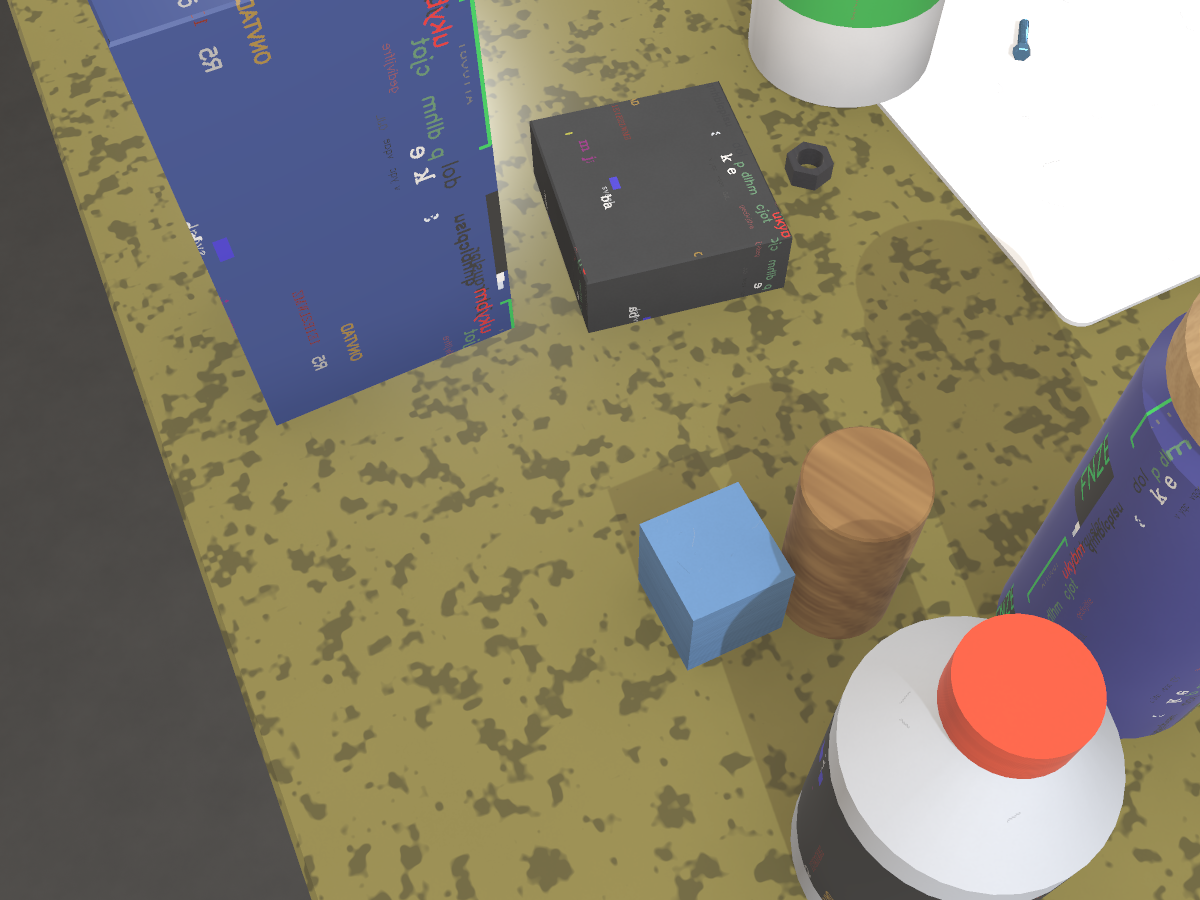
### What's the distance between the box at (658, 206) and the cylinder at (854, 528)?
16 centimeters

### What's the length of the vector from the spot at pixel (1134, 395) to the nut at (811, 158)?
24 centimeters

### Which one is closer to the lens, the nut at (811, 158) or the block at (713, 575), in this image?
the block

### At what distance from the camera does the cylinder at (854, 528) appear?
33 centimeters

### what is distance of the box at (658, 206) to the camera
44 centimeters

